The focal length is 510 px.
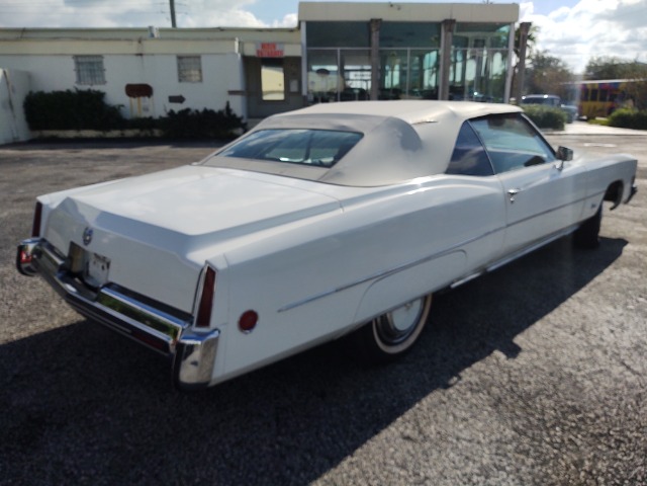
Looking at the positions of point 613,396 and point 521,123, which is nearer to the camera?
point 613,396

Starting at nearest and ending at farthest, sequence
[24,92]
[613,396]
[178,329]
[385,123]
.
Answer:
[178,329]
[613,396]
[385,123]
[24,92]

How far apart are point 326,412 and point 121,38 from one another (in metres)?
21.2

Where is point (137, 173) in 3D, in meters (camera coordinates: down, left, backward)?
(-1.43, 3.83, -10.56)

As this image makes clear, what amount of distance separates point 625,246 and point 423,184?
11.0 feet

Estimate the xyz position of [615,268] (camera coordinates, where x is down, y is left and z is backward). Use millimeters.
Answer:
(226, -2556, -4480)

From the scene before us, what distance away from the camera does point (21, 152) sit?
1498cm

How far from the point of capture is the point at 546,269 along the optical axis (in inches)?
176

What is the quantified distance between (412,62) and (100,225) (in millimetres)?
22271

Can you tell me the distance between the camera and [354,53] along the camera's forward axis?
22.1 m

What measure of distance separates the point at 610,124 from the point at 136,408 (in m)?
29.3

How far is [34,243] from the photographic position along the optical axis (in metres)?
2.96

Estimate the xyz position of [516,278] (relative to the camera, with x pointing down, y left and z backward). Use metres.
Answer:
(0.30, -1.61, -4.27)

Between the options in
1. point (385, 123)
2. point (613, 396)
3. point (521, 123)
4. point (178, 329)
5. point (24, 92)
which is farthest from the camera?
point (24, 92)

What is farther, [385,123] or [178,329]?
[385,123]

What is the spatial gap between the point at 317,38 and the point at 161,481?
854 inches

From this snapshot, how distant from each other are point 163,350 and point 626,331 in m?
2.90

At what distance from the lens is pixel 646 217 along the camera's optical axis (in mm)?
6352

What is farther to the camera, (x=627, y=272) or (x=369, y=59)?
(x=369, y=59)

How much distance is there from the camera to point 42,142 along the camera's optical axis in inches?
739

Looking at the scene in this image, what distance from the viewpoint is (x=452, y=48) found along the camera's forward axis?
2211 centimetres

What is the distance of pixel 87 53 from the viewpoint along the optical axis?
785 inches

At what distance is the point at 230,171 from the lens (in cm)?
324
